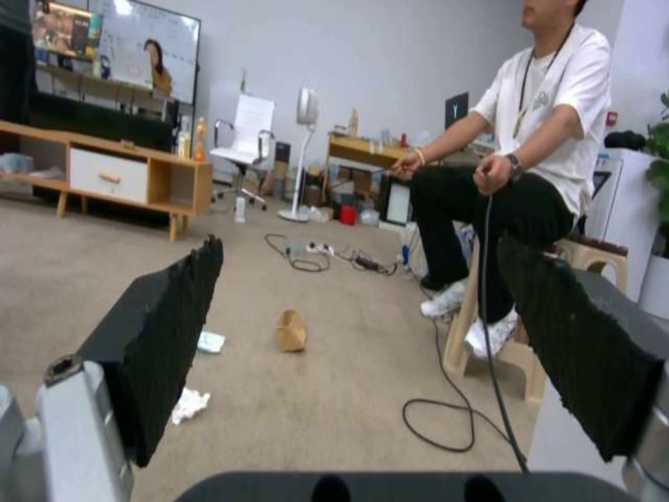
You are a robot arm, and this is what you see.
1. how far the spot at pixel [587, 167] from the spot at pixel [359, 56]
Options: 0.87 m | 4.09 m | 1.88 m
4.09 m
2. What's the range from the camera to the spot at pixel [8, 314]?
Options: 0.51 m | 1.09 m | 2.34 m
1.09 m
3. Depth reading at the spot at pixel [633, 199]?
Options: 0.30 m | 1.36 m | 0.64 m | 2.87 m
2.87 m
